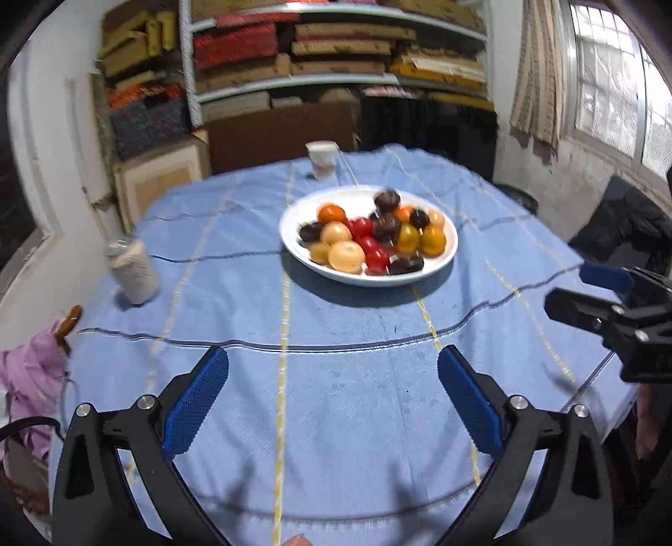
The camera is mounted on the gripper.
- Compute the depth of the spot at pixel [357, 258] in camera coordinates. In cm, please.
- It's roughly 30.0 cm from the lens.
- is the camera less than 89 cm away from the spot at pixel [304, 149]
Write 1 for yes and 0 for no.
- 0
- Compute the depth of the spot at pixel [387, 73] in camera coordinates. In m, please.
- The spot at pixel [387, 73] sits about 1.143 m away.
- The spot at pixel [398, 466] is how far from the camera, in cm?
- 15.5 cm from the camera.
